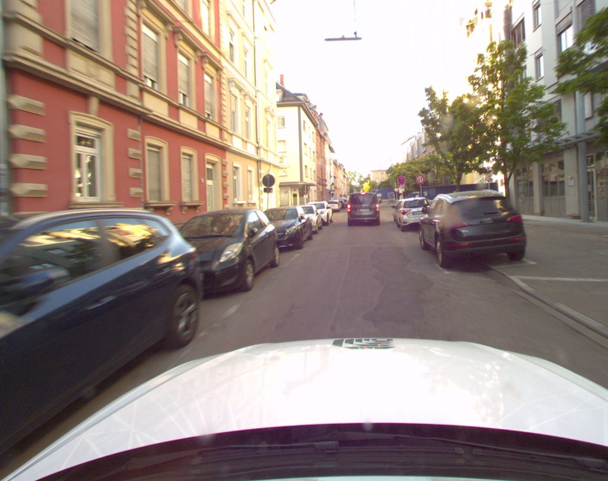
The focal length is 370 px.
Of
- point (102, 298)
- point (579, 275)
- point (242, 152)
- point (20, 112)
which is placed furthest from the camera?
point (242, 152)

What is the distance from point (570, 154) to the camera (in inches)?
621

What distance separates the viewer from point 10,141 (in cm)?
759

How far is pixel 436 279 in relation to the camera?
6911 mm

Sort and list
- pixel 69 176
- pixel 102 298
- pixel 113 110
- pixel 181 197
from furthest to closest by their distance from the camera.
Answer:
pixel 181 197
pixel 113 110
pixel 69 176
pixel 102 298

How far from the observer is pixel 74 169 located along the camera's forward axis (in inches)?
352

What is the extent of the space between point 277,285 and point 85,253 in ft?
13.2

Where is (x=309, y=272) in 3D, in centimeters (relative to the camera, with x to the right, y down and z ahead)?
(18, 67, 838)

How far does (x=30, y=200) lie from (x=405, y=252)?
8524 millimetres

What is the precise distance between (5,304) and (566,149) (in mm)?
20417

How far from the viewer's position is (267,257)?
8.50 metres

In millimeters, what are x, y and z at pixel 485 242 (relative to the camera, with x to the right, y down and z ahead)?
(3778, 61, 7267)

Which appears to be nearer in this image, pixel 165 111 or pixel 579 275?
pixel 579 275

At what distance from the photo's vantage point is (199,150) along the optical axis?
15.6 m

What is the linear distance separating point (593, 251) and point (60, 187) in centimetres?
1185

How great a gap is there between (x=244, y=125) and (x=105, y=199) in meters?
12.8

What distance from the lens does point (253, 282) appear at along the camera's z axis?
7.33 m

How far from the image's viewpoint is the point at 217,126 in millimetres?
17101

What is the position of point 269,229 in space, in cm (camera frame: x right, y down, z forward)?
(-74, -27, 890)

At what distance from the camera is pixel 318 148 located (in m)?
58.4

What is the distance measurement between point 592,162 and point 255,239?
17383mm

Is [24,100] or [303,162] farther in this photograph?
[303,162]

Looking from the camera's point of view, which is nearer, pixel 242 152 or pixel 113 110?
pixel 113 110
